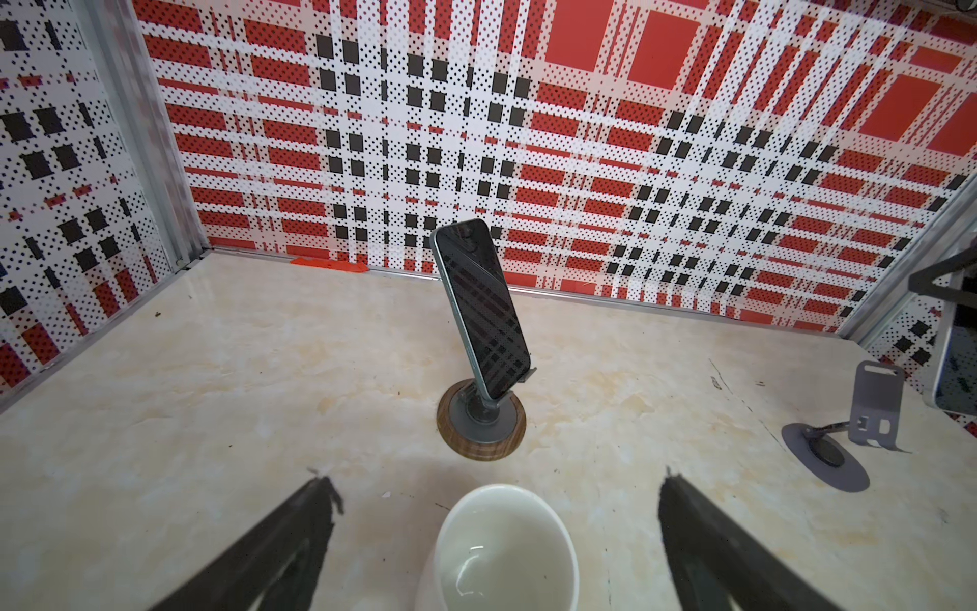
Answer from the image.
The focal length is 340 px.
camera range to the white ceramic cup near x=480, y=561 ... 25cm.
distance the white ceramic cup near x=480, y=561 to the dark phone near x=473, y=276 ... 21cm.
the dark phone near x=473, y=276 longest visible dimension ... 14cm.
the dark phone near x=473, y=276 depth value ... 30cm.
